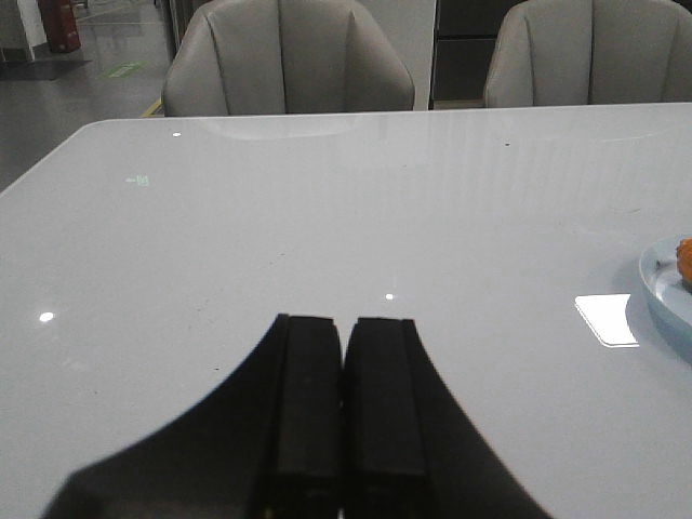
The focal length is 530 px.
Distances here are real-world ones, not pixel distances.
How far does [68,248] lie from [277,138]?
0.35 m

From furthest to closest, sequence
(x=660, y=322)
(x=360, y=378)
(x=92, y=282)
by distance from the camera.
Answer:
(x=92, y=282) > (x=660, y=322) > (x=360, y=378)

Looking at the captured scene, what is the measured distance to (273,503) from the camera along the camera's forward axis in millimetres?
71

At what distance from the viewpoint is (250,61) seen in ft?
3.62

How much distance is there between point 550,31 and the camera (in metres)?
1.04

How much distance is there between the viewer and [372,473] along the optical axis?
0.236ft

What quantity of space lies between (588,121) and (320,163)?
1.448 feet

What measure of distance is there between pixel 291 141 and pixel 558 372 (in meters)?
0.52

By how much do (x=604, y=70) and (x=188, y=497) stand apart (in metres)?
1.19

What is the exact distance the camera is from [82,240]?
50.5 centimetres

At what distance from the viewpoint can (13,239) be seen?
50.9 centimetres

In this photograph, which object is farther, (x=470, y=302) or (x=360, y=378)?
(x=470, y=302)

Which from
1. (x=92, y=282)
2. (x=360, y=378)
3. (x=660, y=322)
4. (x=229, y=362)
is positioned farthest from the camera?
(x=92, y=282)

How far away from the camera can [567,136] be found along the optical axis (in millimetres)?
759

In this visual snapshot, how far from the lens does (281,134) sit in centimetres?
78.9

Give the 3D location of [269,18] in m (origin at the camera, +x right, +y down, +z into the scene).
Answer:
(-0.160, -0.450, 1.108)

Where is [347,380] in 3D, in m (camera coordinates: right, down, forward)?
(0.000, 0.027, 0.099)

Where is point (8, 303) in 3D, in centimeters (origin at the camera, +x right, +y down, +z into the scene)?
(-26.5, 5.3, 41.8)

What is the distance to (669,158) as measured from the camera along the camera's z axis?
2.239 ft

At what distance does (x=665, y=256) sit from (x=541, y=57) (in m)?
0.69

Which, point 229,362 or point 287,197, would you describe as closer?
point 229,362

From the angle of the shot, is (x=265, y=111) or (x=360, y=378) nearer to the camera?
(x=360, y=378)

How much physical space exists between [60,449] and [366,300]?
221 mm
